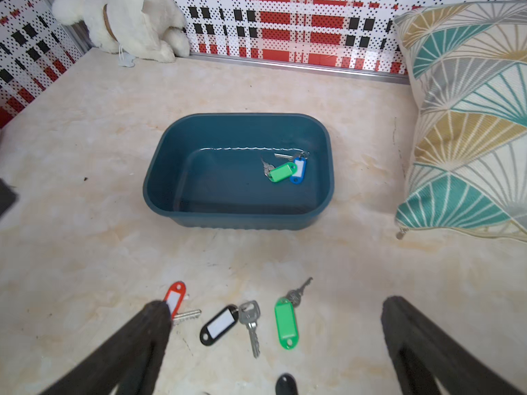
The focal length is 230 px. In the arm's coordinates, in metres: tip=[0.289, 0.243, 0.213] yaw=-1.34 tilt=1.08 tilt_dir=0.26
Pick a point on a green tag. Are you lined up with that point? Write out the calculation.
Green tag: pixel (284, 311)
Where the gripper would land if lowered vertically: (285, 346)
Error right in the picture: about -0.002 m
Error up in the picture: about 0.032 m
Picture right, in the arm's axes = (cos(yaw), sin(yaw)) = (cos(-1.34), sin(-1.34)) = (0.229, -0.973)
Picture up, in the arm's axes = (-sin(yaw), cos(yaw)) = (0.973, 0.229)
Move = error right * picture right + error up * picture up = -0.002 * (0.229, -0.973) + 0.032 * (0.973, 0.229) = (0.031, 0.009) m
Goal = tip + move = (0.289, 0.243) + (0.031, 0.009) = (0.320, 0.252) m
Distance to move = sqrt(0.031^2 + 0.009^2) = 0.032 m
Lined up (within 0.02 m)? 0.032 >= 0.02, so no
